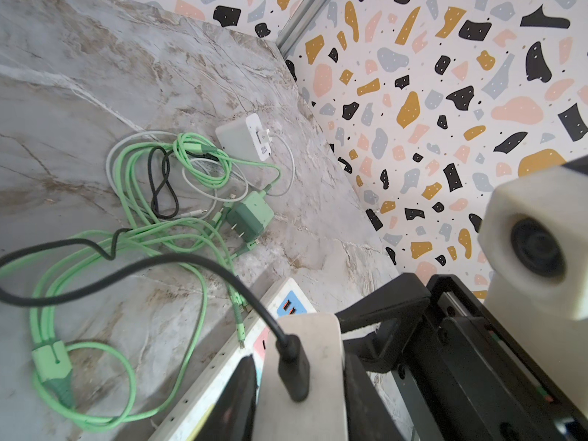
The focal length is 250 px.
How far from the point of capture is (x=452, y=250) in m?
0.563

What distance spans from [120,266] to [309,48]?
577mm

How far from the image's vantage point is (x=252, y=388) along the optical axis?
0.254 feet

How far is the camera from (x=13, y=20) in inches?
8.92

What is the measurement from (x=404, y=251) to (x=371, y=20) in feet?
1.586

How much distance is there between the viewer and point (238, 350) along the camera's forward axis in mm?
216

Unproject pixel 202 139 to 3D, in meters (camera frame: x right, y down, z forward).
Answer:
(-0.112, -0.093, 0.311)

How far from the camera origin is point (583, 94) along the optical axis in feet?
1.275

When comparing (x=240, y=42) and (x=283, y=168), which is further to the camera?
(x=240, y=42)

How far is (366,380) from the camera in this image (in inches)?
2.96

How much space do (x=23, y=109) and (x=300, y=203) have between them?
0.304 metres

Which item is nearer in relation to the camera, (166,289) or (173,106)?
(166,289)

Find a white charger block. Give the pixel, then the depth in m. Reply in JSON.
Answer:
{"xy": [244, 137], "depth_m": 0.299}

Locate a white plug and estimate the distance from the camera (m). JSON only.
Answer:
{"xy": [321, 382], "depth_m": 0.086}

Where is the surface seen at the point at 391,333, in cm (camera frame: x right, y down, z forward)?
(5.7, 6.2, 14.0)

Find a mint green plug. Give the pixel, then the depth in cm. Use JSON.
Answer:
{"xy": [253, 215], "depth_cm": 29.2}

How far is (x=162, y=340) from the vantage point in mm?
208

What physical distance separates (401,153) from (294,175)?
282mm

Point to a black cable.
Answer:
[110, 256]

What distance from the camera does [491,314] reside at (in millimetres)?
121

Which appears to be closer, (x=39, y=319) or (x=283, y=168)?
(x=39, y=319)
